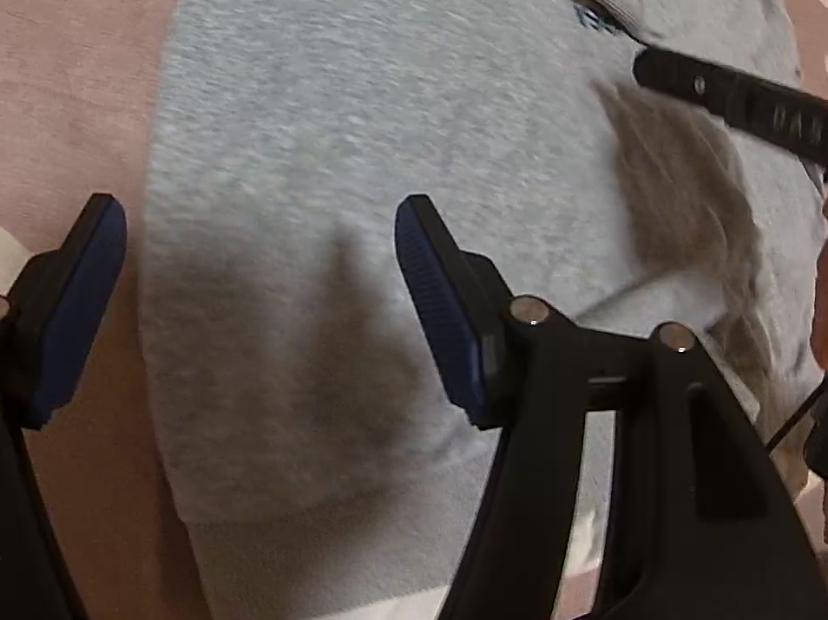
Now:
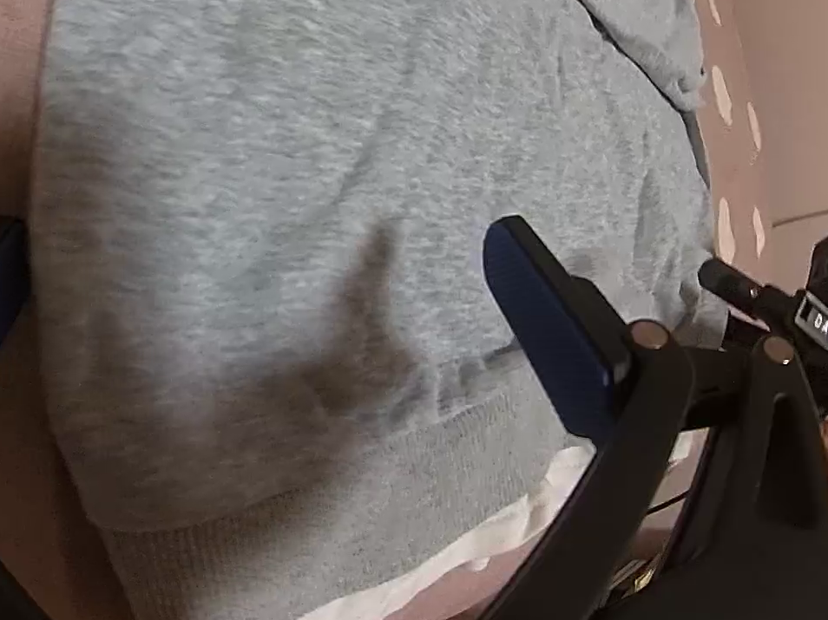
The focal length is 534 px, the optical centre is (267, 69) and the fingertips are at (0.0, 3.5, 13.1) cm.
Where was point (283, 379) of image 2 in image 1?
[334, 417]
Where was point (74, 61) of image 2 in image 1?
[166, 198]
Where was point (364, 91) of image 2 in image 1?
[403, 186]
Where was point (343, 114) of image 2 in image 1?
[384, 206]
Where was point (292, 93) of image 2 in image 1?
[339, 195]
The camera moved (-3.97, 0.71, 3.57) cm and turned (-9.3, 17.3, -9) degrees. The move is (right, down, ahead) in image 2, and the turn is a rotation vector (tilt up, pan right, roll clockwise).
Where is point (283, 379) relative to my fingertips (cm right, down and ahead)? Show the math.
Same point in image 1: (334, 417)
Lens distortion: noticeable, but triangulation still works here
Without the rotation = (334, 417) rotated by (9.3, -17.3, 9) degrees = (127, 304)
Shift in x = 127 - 283 = -156 px
Pixels from centre = 127 - 267 = -140 px
Depth = (focal length * move right - pixels from centre * move ahead) / shift = (534 * (-3.97) - (-140) * 3.57) / (-156) = (-2119.98 - (-499.8)) / (-156) = -1620.18 / (-156) = 10.4 cm
Right of the camera ≈ 0.3 cm
Down from the camera ≈ 6.9 cm
Offset = (right, down, depth) - fingertips = (0.3, 6.9, 10.4) - (0.0, 3.5, 13.1) = (0.3, 3.4, -2.7) cm
Would closing now pinch that exact spot? no
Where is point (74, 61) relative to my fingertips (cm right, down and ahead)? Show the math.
Same point in image 1: (166, 198)
Lens distortion: small
Without the rotation = (166, 198) rotated by (9.3, -17.3, 9) degrees = (-26, 86)
Shift in x = -26 - 74 = -100 px
Pixels from centre = -26 - 267 = -293 px
Depth = (focal length * move right - pixels from centre * move ahead) / shift = (534 * (-3.97) - (-293) * 3.57) / (-100) = (-2119.98 - (-1046.01)) / (-100) = -1073.97 / (-100) = 10.7 cm
Right of the camera ≈ -4.1 cm
Down from the camera ≈ -0.2 cm
Offset = (right, down, depth) - fingertips = (-4.1, -0.2, 10.7) - (0.0, 3.5, 13.1) = (-4.1, -3.7, -2.4) cm
Would closing now pinch that exact spot? no
